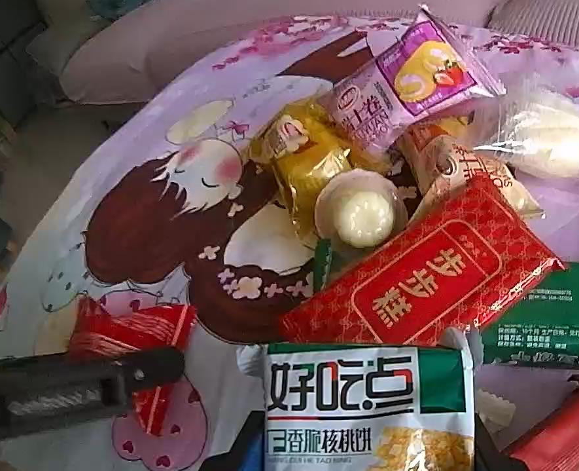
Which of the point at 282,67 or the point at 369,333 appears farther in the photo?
the point at 282,67

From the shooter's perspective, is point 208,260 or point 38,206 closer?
point 208,260

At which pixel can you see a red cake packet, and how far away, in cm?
(424, 272), 15.5 cm

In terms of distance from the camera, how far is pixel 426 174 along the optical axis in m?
0.198

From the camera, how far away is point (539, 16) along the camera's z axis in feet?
1.215

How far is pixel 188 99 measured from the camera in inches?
16.26

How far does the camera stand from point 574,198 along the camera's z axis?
0.612 feet

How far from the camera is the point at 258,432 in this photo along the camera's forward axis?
0.316ft

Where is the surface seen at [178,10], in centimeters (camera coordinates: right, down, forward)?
(-31.9, -61.5, 94.2)

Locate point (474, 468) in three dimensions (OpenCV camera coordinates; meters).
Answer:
(0.044, 0.056, 0.078)

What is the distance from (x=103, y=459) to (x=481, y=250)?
0.227 m

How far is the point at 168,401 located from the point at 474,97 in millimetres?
231

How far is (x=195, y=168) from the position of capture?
1.044 ft

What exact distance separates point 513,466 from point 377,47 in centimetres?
38.0

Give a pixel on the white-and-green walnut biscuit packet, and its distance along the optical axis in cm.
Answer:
[368, 442], 8.8 cm

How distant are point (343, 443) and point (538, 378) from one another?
10.4 cm

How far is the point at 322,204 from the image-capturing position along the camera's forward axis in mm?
214

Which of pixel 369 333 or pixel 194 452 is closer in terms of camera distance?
pixel 369 333

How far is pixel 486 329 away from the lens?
0.141 metres
